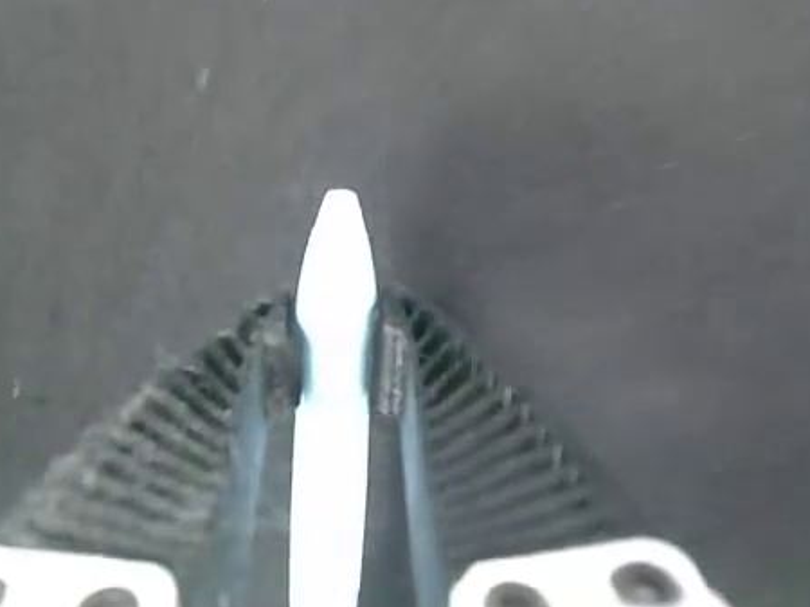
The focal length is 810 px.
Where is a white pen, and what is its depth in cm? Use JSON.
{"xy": [333, 251], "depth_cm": 12.4}
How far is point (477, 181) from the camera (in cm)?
14.0
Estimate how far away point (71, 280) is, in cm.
14.7
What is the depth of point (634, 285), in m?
0.15
